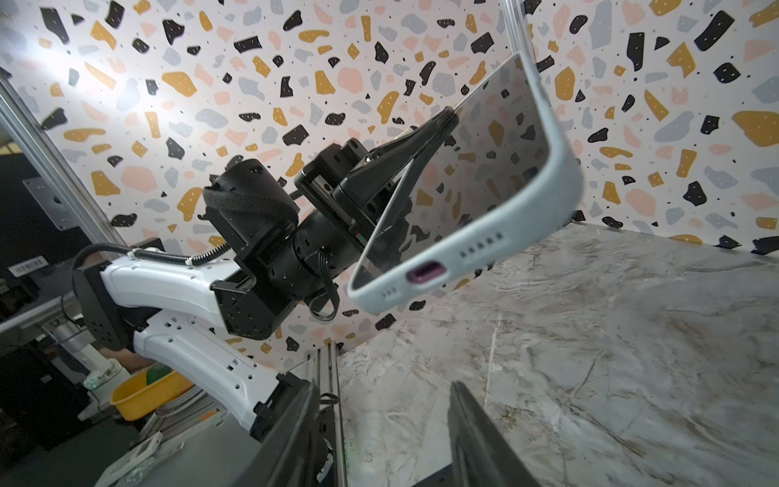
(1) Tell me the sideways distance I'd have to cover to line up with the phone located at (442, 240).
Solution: right by 14 mm
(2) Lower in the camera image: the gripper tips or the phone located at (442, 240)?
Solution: the gripper tips
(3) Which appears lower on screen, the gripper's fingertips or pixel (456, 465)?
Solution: pixel (456, 465)
